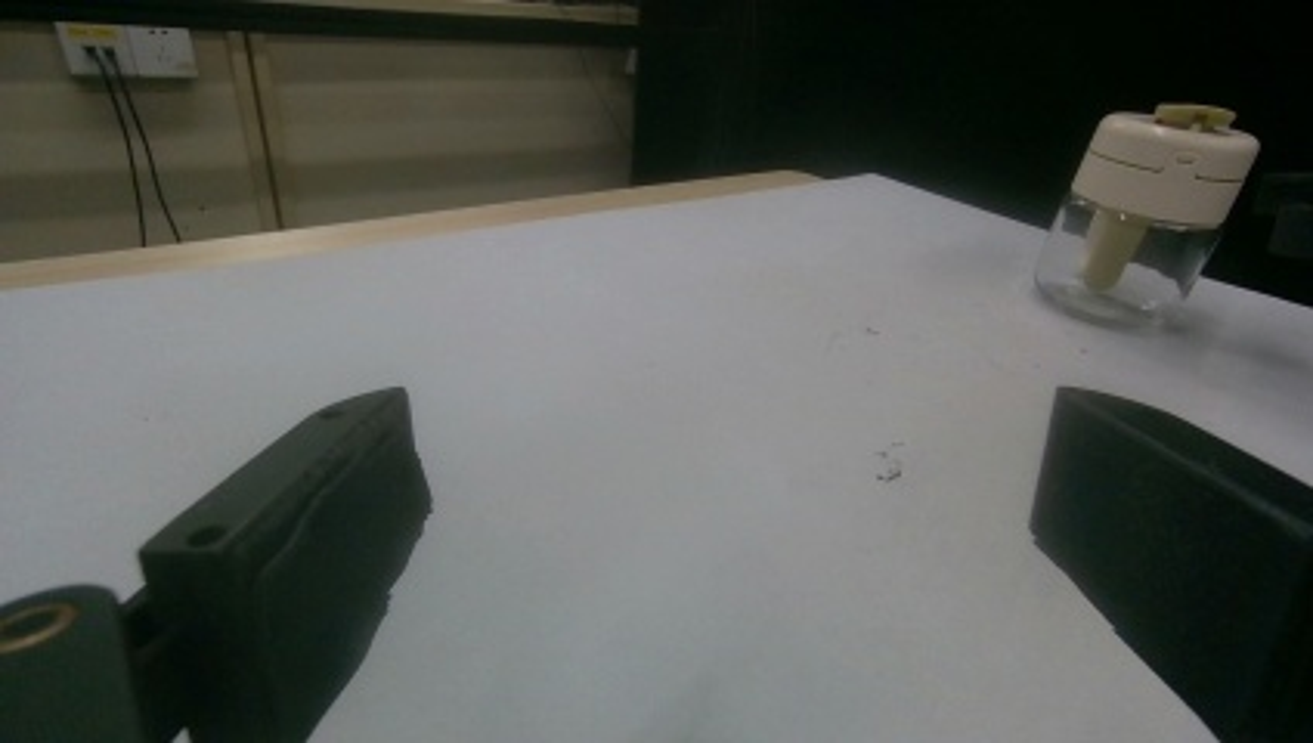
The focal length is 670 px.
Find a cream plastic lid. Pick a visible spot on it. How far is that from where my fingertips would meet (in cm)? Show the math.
Where the fingertips would meet: at (717, 410), depth: about 11.2 cm
Cream plastic lid: at (1165, 165), depth: about 36.0 cm
Ahead = object depth - fingertip depth = 36.0 - 11.2 = 24.8 cm
Right of the fingertips: about 26.7 cm
Down from the fingertips: about -11.8 cm
Total distance = sqrt(ahead^2 + right^2 + down^2) = sqrt(24.8^2 + 26.7^2 + (-11.8)^2) = 38.3 cm
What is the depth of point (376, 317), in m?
0.33
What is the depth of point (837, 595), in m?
0.21
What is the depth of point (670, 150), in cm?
159.8
